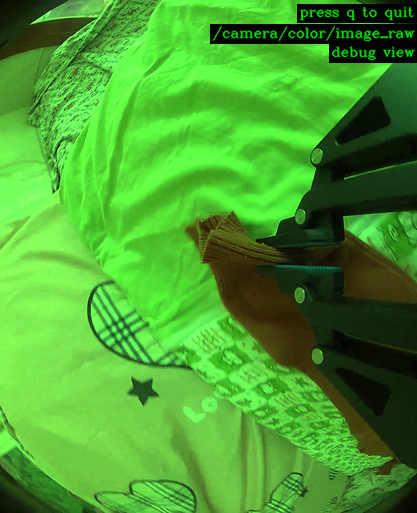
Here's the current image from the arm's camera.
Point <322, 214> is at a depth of 7.2cm.
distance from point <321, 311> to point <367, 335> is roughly 2.4cm
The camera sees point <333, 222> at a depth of 6.8cm.
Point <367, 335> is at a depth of 4.3cm.
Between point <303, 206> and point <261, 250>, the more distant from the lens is point <261, 250>.
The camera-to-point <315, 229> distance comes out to 7.5cm.
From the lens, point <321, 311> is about 6.6cm away.
